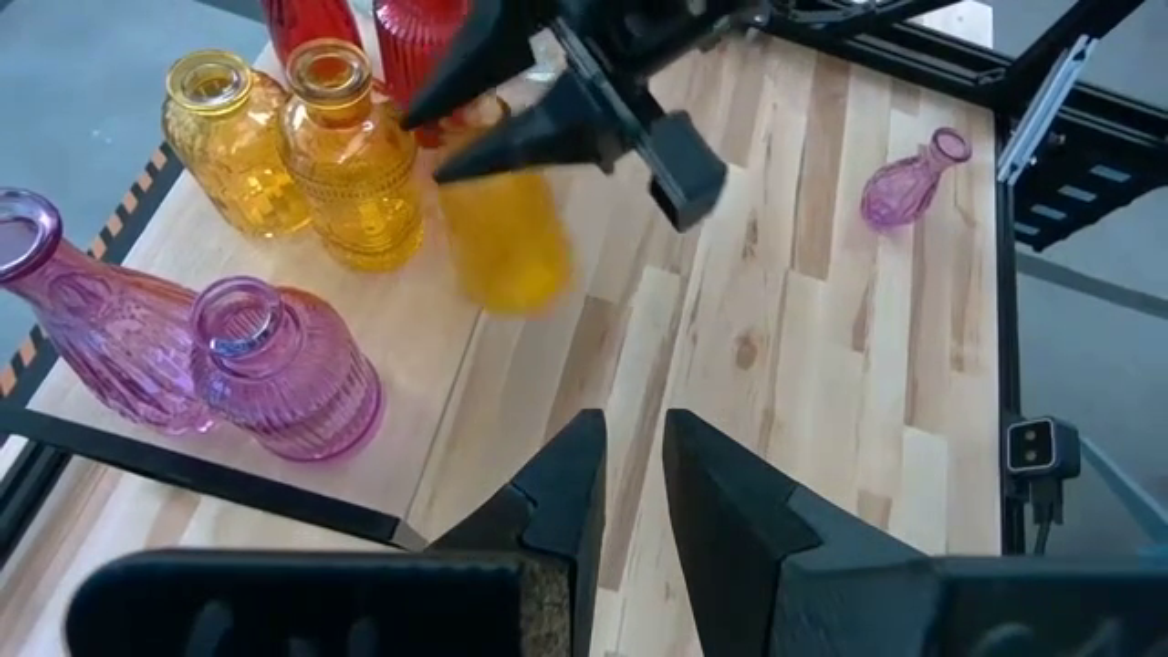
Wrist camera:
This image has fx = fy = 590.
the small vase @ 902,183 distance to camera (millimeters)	561
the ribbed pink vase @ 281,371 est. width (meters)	0.058
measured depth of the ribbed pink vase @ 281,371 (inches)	8.7
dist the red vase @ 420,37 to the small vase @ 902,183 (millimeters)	461
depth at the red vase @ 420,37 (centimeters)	31.8
